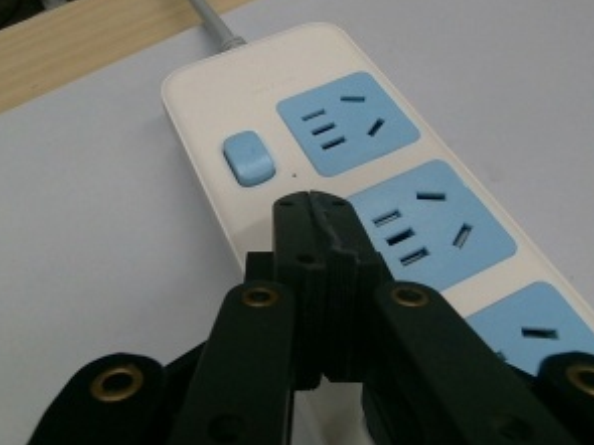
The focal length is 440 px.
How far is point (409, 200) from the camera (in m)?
0.120
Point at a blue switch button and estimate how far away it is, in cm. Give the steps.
Position in the image: (246, 156)
Opposite edges: (230, 167), (266, 149)
Span in the image = √((266 − 230)² + (167 − 149)²) = 40 px
Physical span ≈ 1.2 cm
Distance = focal length × physical span ÷ span in the image = 440 × 1.2 ÷ 40 = 13.2 cm
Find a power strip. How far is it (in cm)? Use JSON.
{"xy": [294, 119], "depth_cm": 13.8}
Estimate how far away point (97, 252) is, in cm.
15.3
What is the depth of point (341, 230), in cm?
8.7
